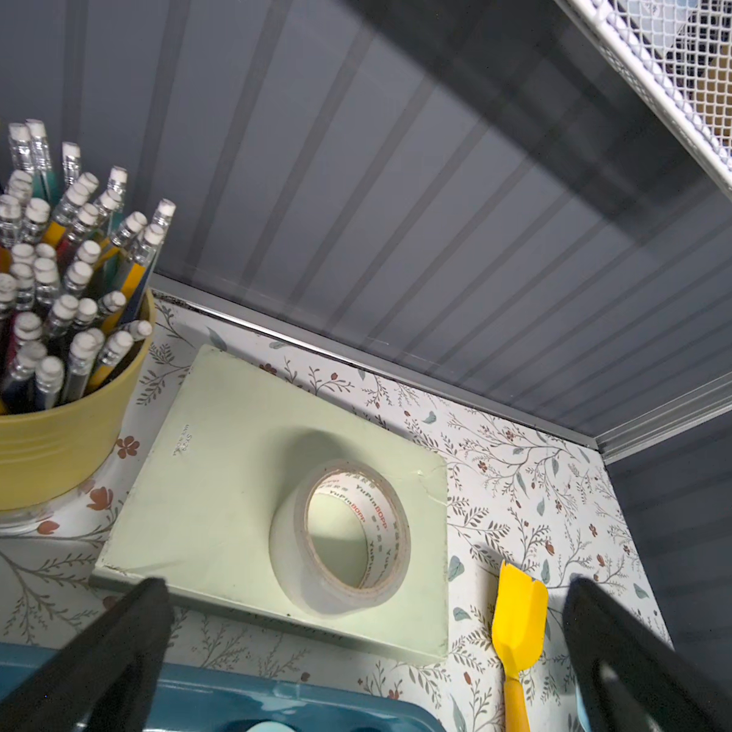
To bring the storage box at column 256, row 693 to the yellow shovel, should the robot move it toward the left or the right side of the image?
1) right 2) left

1

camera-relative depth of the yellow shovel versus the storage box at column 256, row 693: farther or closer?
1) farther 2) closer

1

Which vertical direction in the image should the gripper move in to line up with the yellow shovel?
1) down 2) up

1

